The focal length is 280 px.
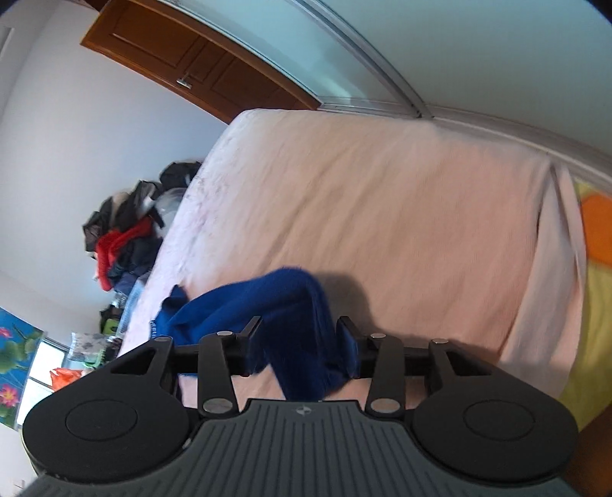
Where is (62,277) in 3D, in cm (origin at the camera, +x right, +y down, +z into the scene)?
(-265.1, 22.6, 228.3)

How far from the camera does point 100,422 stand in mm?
41

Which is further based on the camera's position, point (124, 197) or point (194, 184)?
point (124, 197)

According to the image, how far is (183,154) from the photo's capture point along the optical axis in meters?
2.23

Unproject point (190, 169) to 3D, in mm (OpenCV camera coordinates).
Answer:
(-920, -704, 2103)

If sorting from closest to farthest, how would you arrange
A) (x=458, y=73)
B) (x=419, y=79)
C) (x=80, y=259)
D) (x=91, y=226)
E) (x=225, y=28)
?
1. (x=458, y=73)
2. (x=419, y=79)
3. (x=225, y=28)
4. (x=91, y=226)
5. (x=80, y=259)

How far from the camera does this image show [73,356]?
6.189 ft

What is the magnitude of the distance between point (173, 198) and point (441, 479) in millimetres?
2225

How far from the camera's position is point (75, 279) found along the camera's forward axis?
2.35 metres

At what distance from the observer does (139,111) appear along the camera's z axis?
1.92 m

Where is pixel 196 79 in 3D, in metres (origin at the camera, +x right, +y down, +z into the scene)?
(-0.910, -1.490, 1.937)

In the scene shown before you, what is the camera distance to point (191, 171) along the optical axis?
6.884 ft

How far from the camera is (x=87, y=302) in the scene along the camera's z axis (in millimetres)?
2516

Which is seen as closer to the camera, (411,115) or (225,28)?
(411,115)

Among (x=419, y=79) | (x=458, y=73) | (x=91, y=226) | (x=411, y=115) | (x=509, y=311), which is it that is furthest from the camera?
(x=91, y=226)

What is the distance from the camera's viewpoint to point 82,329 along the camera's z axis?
2.47 metres

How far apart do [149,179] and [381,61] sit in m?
2.26

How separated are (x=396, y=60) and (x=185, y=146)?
2115 mm

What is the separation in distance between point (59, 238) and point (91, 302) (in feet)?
2.72

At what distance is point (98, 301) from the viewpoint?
8.381ft

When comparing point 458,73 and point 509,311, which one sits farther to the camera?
point 458,73

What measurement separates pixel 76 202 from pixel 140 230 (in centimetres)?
100.5

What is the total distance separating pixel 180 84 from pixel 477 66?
2314 millimetres
